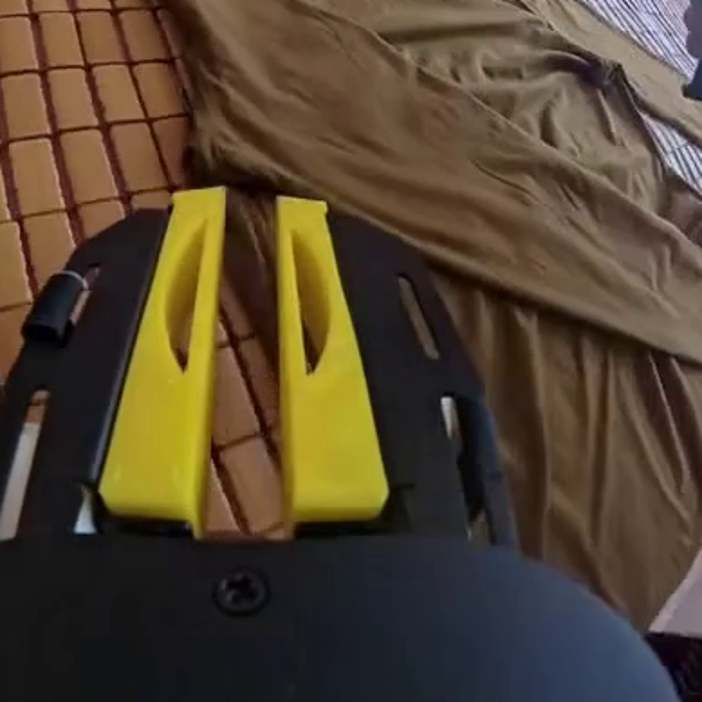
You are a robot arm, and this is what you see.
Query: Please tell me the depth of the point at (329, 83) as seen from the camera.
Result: About 24.3 centimetres from the camera.
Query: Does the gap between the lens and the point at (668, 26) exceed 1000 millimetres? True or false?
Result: false
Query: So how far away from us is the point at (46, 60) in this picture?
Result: The depth is 17.2 centimetres.
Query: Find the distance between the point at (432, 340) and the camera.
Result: Somewhere near 9.2 centimetres.
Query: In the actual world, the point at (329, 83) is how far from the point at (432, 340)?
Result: My estimate is 20.6 centimetres.
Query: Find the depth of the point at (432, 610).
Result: It's about 5.7 centimetres away.
